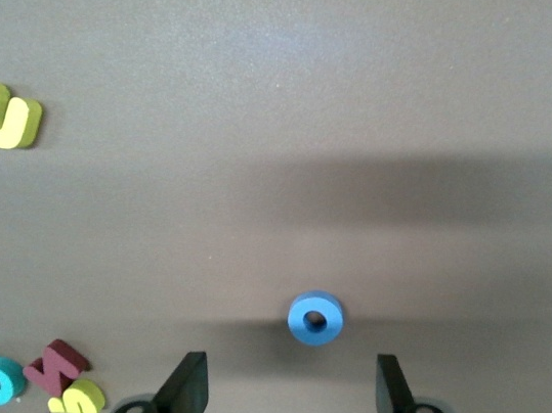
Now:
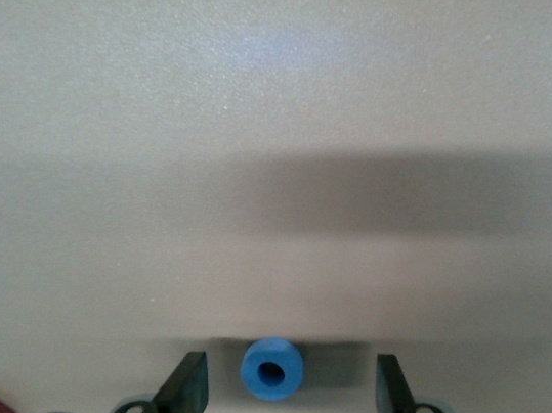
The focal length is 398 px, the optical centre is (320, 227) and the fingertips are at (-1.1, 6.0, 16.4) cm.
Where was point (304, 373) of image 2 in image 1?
[342, 323]
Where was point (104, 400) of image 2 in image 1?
[161, 366]
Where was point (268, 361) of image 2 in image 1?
[312, 309]
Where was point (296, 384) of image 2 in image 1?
[334, 335]
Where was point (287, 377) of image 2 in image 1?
[328, 325]
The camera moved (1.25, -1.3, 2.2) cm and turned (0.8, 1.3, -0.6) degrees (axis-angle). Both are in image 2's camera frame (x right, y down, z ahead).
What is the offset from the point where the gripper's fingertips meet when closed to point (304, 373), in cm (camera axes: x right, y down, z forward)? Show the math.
Same point in image 1: (342, 323)
Lens distortion: small
With the camera's turn undone = (342, 323) rotated by (-0.8, -1.3, 0.6) degrees = (332, 329)
Parallax in y = 329 - 373 = -44 px
Pixels from centre = 329 - 227 = 102 px
Depth = (focal length × move down - pixels from centre × move ahead) / parallax = (398 × (-1.3) - 102 × 2.2) / (-44) = (-517.4 - 224.4) / (-44) = -741.8 / (-44) = 16.9 cm
Right of the camera = (x - centre x) × depth / focal length = (304 - 320) × 16.9 / 398 = -0.7 cm
Down from the camera = (y - centre y) × depth / focal length = (373 - 227) × 16.9 / 398 = 6.2 cm
Offset = (right, down, depth) - fingertips = (-0.7, 6.2, 16.9) - (-1.1, 6.0, 16.4) = (0.4, 0.2, 0.5) cm
Would closing now pinch that exact spot? yes
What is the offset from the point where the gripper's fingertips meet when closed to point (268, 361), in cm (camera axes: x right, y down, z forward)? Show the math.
Same point in image 1: (312, 309)
Lens distortion: small
With the camera's turn undone = (312, 309) rotated by (-0.8, -1.3, 0.6) degrees = (302, 315)
Parallax in y = 315 - 361 = -46 px
Pixels from centre = 315 - 227 = 88 px
Depth = (focal length × move down - pixels from centre × move ahead) / parallax = (398 × (-1.3) - 88 × 2.2) / (-46) = (-517.4 - 193.6) / (-46) = -711 / (-46) = 15.5 cm
Right of the camera = (x - centre x) × depth / focal length = (268 - 320) × 15.5 / 398 = -2.0 cm
Down from the camera = (y - centre y) × depth / focal length = (361 - 227) × 15.5 / 398 = 5.2 cm
Offset = (right, down, depth) - fingertips = (-2.0, 5.2, 15.5) - (-1.1, 6.0, 16.4) = (-0.9, -0.8, -0.9) cm
Would closing now pinch that exact spot? yes
